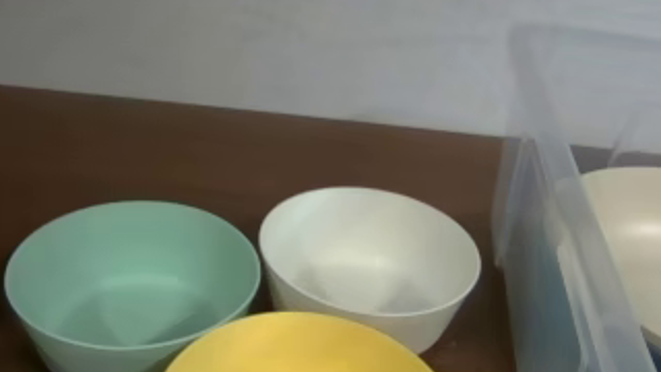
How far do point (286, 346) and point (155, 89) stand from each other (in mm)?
381

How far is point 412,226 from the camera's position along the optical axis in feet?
1.32

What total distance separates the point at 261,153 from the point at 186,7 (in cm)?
14.8

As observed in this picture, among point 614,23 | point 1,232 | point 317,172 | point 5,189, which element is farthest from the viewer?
point 614,23

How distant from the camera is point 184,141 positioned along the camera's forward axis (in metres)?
0.55

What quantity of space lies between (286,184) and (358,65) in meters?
0.15

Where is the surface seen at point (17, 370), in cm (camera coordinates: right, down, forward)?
(-15.2, 9.0, 31.5)

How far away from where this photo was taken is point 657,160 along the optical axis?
1.525ft

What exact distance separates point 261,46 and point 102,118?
0.15m

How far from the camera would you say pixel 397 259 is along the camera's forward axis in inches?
16.03

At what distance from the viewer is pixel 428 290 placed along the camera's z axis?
0.39 meters

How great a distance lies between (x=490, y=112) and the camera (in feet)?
2.04

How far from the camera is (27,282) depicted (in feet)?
1.04

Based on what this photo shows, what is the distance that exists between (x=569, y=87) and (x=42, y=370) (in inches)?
13.94

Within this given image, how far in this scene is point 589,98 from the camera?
44.6 centimetres

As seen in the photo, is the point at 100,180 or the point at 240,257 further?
the point at 100,180

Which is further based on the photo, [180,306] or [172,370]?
[180,306]

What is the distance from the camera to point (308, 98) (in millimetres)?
617

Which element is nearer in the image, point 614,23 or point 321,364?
point 321,364

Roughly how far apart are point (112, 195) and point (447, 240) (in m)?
0.24

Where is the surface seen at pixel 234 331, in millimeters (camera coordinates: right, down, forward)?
(-42, 63, 287)

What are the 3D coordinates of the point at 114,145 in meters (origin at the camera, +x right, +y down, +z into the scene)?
(-0.173, -0.032, 0.534)

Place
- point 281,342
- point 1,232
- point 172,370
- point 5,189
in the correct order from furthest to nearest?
1. point 5,189
2. point 1,232
3. point 281,342
4. point 172,370
